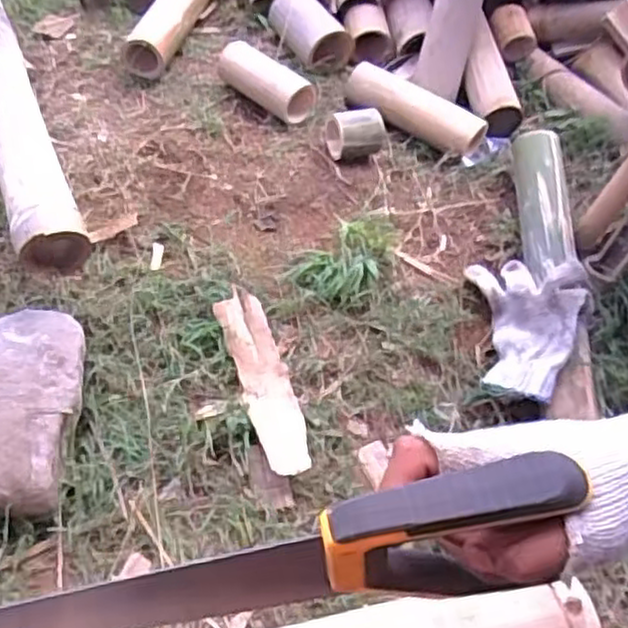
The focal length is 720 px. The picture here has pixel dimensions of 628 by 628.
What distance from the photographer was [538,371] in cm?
78.9

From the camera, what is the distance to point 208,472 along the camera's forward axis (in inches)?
28.30

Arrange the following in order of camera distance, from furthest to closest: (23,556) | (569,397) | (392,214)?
(392,214) → (569,397) → (23,556)

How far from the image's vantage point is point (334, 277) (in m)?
0.831

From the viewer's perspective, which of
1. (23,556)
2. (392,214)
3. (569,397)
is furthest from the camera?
(392,214)

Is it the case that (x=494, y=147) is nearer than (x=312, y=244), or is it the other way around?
(x=312, y=244)

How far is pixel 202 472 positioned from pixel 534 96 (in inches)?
28.28

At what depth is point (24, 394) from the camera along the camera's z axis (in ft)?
2.117

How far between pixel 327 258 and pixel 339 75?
0.359m

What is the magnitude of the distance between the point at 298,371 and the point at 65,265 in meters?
0.272

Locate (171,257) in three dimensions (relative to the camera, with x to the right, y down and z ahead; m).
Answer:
(-0.167, -0.066, 0.818)

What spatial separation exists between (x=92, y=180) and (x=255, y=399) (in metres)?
0.348

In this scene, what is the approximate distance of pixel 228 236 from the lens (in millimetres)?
848

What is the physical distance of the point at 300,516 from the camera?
2.358ft

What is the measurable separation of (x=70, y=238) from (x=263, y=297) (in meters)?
0.250

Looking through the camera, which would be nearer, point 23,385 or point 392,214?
point 23,385

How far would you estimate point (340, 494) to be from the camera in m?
0.738

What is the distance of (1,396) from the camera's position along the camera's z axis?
25.27 inches

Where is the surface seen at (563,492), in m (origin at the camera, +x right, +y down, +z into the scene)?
(0.109, 0.078, 0.344)

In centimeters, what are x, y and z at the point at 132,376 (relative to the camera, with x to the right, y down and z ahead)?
(-19.2, 6.5, 74.4)

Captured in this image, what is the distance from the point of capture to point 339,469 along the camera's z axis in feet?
2.452

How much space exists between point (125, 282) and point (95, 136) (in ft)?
0.774

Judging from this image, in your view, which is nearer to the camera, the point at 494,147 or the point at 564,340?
the point at 564,340
